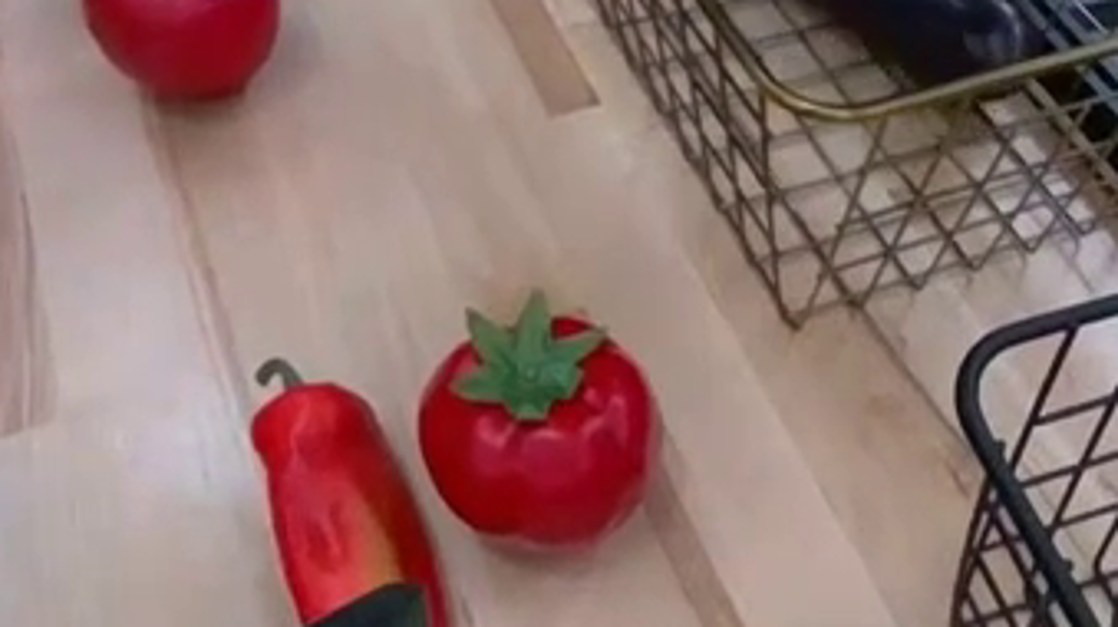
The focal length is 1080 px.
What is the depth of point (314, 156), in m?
0.416
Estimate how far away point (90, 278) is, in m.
0.379
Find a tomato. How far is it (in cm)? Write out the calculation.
Pixel: (539, 424)
Edge pixels: (436, 373), (649, 485)
Size in pixels = √((649 − 436)² + (485 − 373)²) = 241 px
Physical size ≈ 6.7 cm
Distance from the camera = focal length × physical size / size in pixels = 1080 × 6.7 / 241 = 30.0 cm
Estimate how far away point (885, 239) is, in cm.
40.7
